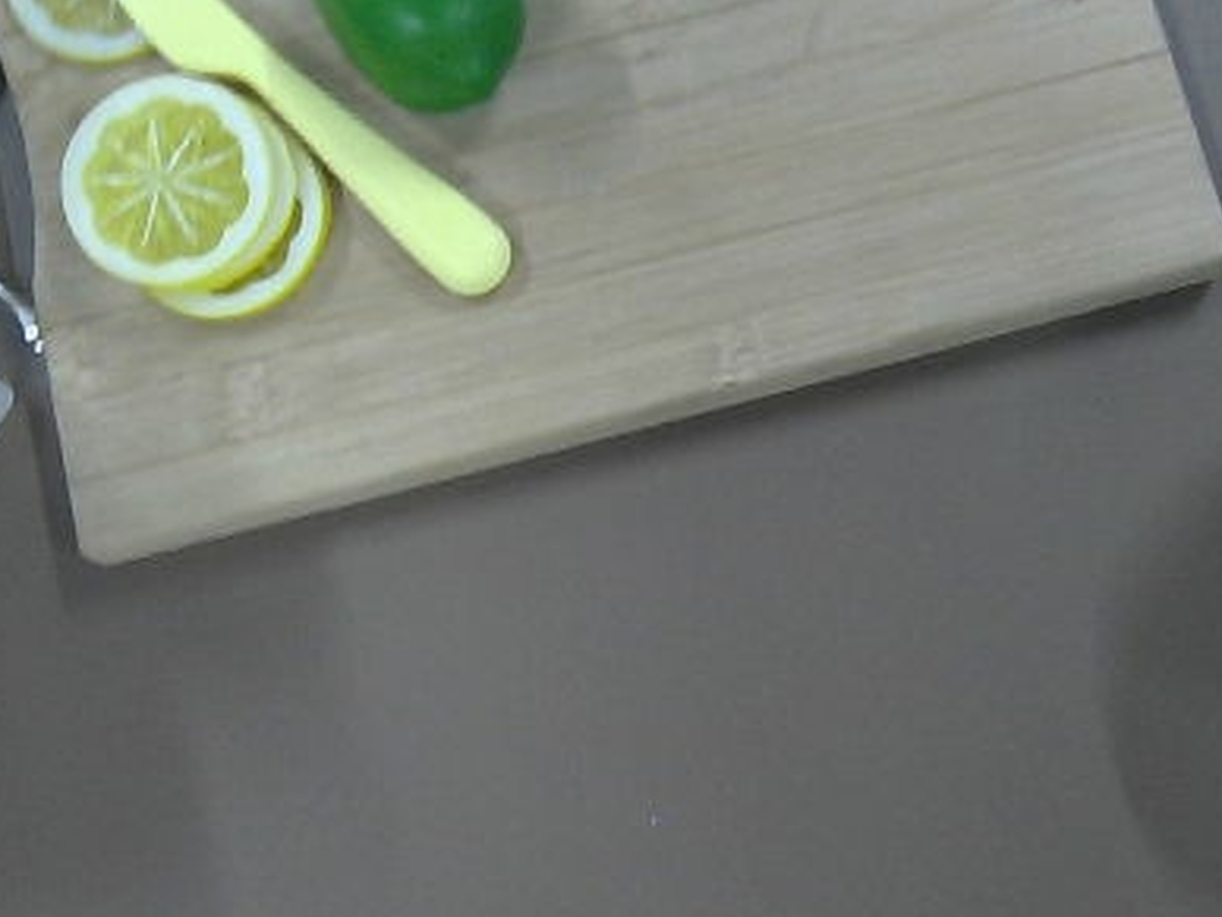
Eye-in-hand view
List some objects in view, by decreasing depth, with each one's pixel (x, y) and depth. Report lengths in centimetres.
1. lemon slice: [294, 256]; 39.9 cm
2. lemon slice: [174, 181]; 39.3 cm

